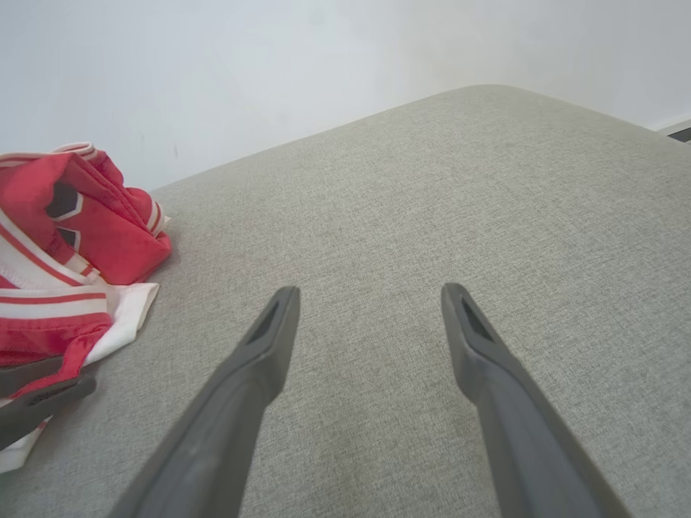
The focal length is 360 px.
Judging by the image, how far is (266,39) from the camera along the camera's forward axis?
560 mm

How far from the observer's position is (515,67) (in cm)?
63.4

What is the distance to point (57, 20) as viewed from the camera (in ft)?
1.665

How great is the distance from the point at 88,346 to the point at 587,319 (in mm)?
274

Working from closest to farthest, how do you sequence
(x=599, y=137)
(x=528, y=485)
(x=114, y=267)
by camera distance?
(x=528, y=485)
(x=114, y=267)
(x=599, y=137)

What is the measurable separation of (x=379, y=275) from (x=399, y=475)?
0.110 meters

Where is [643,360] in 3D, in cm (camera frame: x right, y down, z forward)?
(13.3, 4.5, 13.7)

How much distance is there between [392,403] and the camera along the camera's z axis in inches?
6.07

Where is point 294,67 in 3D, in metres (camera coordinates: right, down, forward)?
(-0.077, -0.301, 0.584)

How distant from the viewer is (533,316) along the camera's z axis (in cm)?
16.6

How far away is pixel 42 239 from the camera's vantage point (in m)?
0.218

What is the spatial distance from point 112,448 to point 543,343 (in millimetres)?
216

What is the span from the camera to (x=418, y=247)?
21.9 cm

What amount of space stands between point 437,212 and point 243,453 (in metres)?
0.203

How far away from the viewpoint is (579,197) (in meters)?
0.218

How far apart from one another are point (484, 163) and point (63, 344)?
0.307 meters

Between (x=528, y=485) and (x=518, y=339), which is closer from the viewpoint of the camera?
(x=528, y=485)

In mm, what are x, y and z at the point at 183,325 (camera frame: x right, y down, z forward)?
(-97, 41, 220)

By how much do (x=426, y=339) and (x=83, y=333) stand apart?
0.197 metres

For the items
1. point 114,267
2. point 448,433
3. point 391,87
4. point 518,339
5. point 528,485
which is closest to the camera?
point 528,485

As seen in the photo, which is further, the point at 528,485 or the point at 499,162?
the point at 499,162

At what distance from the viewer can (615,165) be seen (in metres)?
0.239

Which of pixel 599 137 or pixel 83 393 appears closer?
pixel 83 393
